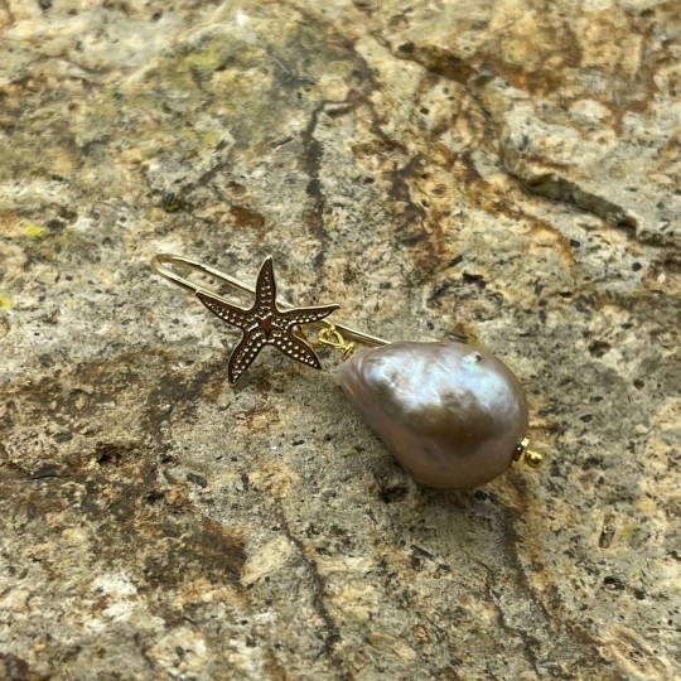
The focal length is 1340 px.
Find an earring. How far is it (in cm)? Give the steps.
Pixel: (390, 380)
Endpoints: (151, 262), (541, 463)
Span in the image = sqrt((541 - 151)**2 + (463 - 262)**2) = 439 px
Actual span ~ 3.8 cm
Distance = focal length * actual span / span in the image = 1340 * 3.8 / 439 = 11.6 cm
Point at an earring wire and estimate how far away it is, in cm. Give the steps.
Pixel: (240, 286)
Endpoints: (151, 259), (386, 344)
Span in the image = sqrt((386 - 151)**2 + (344 - 259)**2) = 250 px
Actual span ~ 2.4 cm
Distance = focal length * actual span / span in the image = 1340 * 2.4 / 250 = 12.9 cm
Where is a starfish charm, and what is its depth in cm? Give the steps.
Pixel: (265, 324)
Endpoints: (198, 298), (318, 357)
Span in the image = sqrt((318 - 198)**2 + (357 - 298)**2) = 134 px
Actual span ~ 1.2 cm
Distance = focal length * actual span / span in the image = 1340 * 1.2 / 134 = 12.0 cm
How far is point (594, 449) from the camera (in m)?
0.122
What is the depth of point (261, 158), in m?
0.133
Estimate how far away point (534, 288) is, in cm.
12.7
